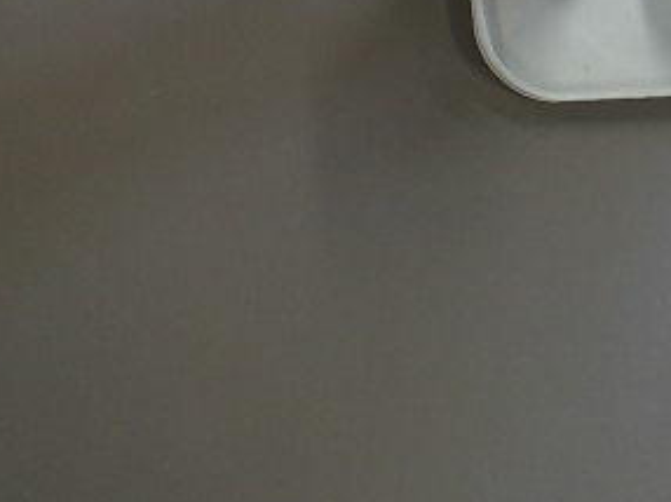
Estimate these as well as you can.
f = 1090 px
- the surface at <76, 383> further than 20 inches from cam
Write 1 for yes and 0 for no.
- 0
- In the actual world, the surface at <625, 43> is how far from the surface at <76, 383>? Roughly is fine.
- 11 inches
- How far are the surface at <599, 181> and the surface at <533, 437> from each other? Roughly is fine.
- 4 inches
